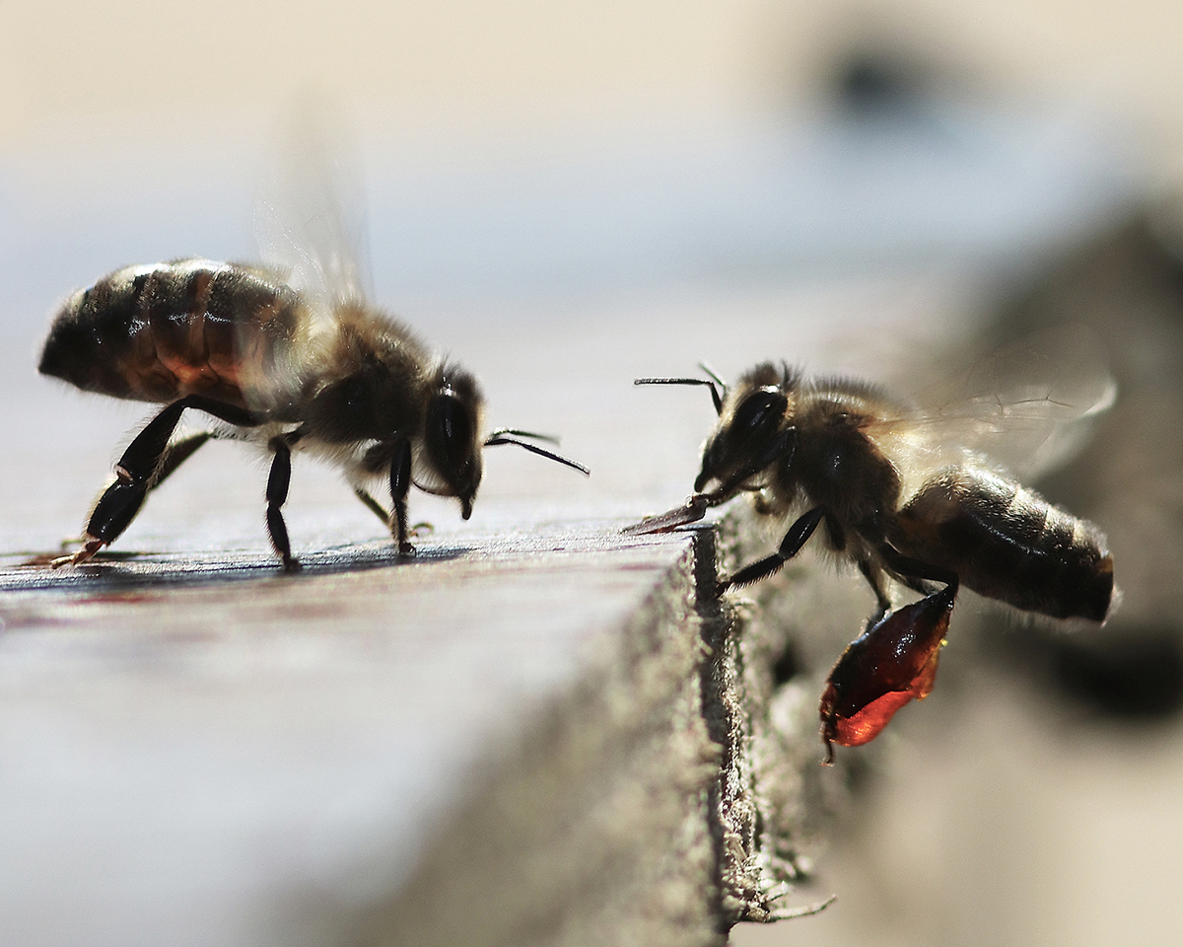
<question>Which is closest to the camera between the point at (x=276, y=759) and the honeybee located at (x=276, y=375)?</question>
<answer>Closer: the point at (x=276, y=759)</answer>
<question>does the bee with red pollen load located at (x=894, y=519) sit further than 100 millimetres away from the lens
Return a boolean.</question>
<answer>false</answer>
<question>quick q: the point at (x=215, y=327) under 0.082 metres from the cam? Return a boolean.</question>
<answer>true</answer>
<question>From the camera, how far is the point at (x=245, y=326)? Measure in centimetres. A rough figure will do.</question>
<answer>Maybe 6 centimetres.</answer>
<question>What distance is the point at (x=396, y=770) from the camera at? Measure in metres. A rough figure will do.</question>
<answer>0.03 metres from the camera.</answer>
